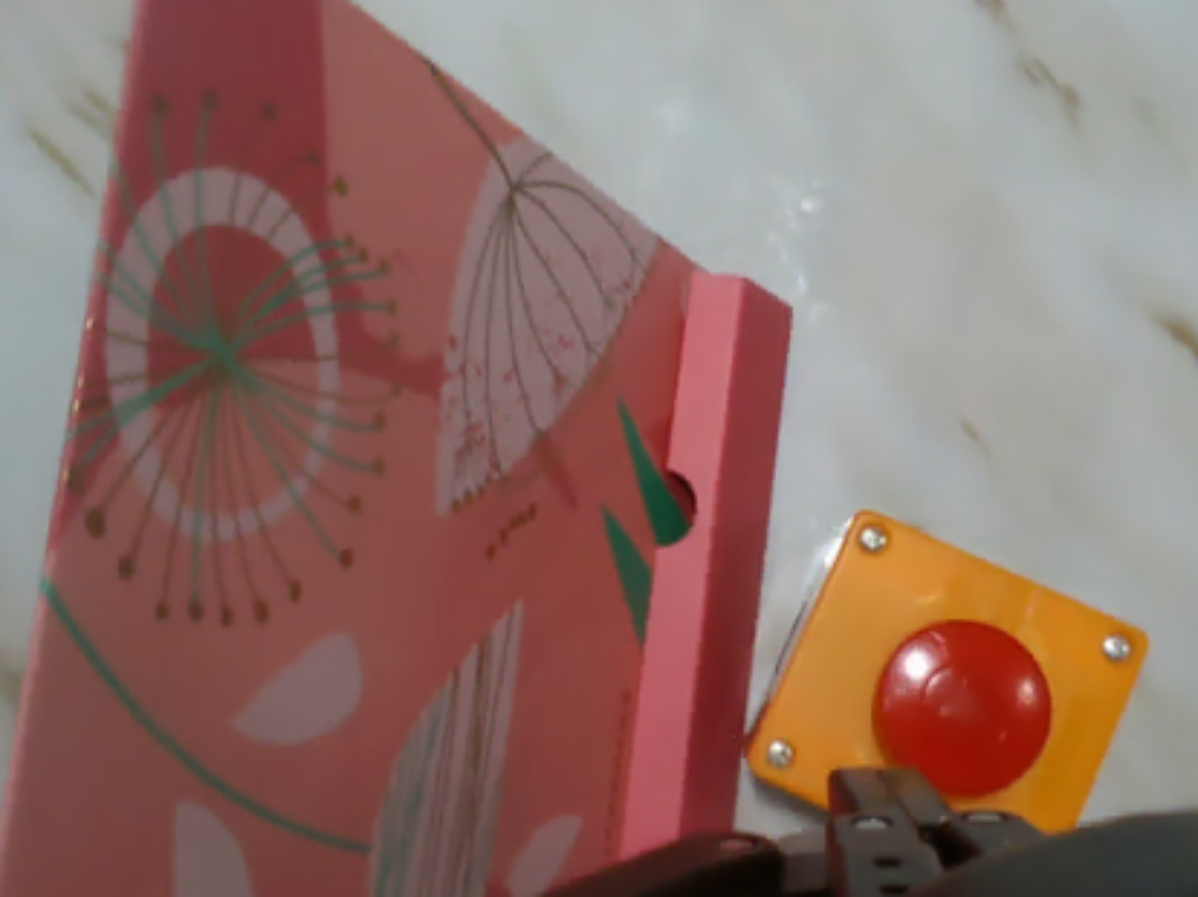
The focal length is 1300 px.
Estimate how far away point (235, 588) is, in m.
0.225
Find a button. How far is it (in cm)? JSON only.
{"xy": [965, 693], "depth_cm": 30.4}
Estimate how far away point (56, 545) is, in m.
0.193
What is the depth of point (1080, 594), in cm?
38.6
